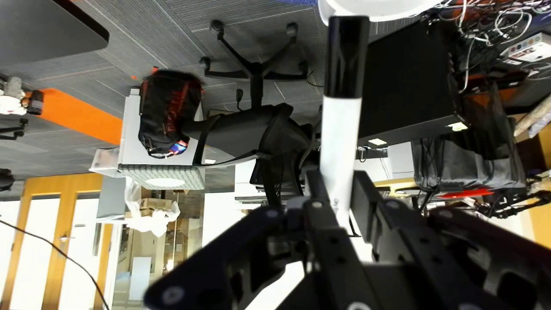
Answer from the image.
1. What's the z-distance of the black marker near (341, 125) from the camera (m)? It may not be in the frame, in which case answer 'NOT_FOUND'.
0.15
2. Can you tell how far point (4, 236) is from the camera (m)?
4.92
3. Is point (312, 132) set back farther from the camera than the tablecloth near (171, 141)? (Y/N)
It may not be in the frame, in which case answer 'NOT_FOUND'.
NOT_FOUND
